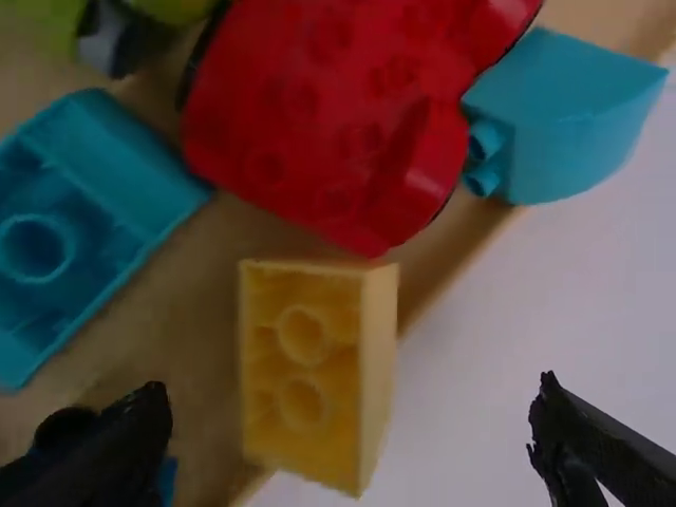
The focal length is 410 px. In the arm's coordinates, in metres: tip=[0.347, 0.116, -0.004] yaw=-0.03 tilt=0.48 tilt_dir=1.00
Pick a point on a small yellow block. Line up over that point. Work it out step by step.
Small yellow block: pixel (307, 374)
Spot straight below the gripper: (349, 407)
Error right in the image ~ -0.010 m
Error up in the image ~ 0.010 m
Image right, in the arm's axes = (cos(yaw), sin(yaw)) = (cos(-0.03), sin(-0.03)) = (1.000, -0.030)
Image up, in the arm's axes = (-sin(yaw), cos(yaw)) = (0.030, 1.000)
Move = error right * image right + error up * image up = -0.010 * (1.000, -0.030) + 0.010 * (0.030, 1.000) = (-0.010, 0.010) m
New position = tip + move = (0.347, 0.116) + (-0.010, 0.010) = (0.337, 0.126) m
Length of the move = sqrt((-0.010)**2 + 0.010**2) = 0.014 m
Lined up before moving (within 0.02 m)? 0.014 < 0.02, so yes
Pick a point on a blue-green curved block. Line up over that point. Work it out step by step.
Blue-green curved block: pixel (581, 117)
Spot straight below the gripper: (349, 407)
Error right in the image ~ 0.048 m
Error up in the image ~ 0.064 m
Image right, in the arm's axes = (cos(yaw), sin(yaw)) = (cos(-0.03), sin(-0.03)) = (1.000, -0.030)
Image up, in the arm's axes = (-sin(yaw), cos(yaw)) = (0.030, 1.000)
Move = error right * image right + error up * image up = 0.048 * (1.000, -0.030) + 0.064 * (0.030, 1.000) = (0.050, 0.063) m
New position = tip + move = (0.347, 0.116) + (0.050, 0.063) = (0.397, 0.179) m
Length of the move = sqrt(0.050**2 + 0.063**2) = 0.080 m
Lined up before moving (within 0.02 m)? 0.080 >= 0.02, so no
